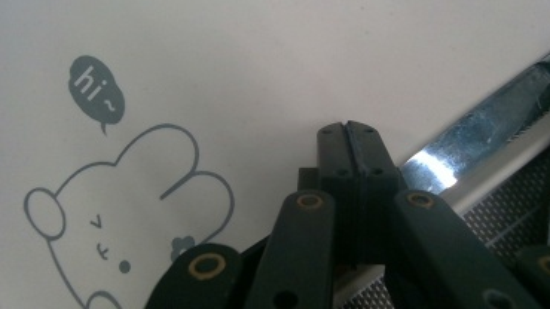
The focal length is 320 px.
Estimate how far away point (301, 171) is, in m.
0.089
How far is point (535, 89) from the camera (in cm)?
10.9
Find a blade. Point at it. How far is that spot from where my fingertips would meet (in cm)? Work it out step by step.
Where the fingertips would meet: at (340, 149), depth ≈ 11.2 cm
Blade: at (492, 124), depth ≈ 11.0 cm
Forward = object depth − fingertip depth = 11.0 − 11.2 = -0.2 cm
Right of the fingertips ≈ 5.2 cm
Down from the fingertips ≈ -0.9 cm
Total distance = √(forward² + right² + down²) = √((-0.2)² + 5.2² + (-0.9)²) = 5.3 cm
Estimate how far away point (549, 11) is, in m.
0.111
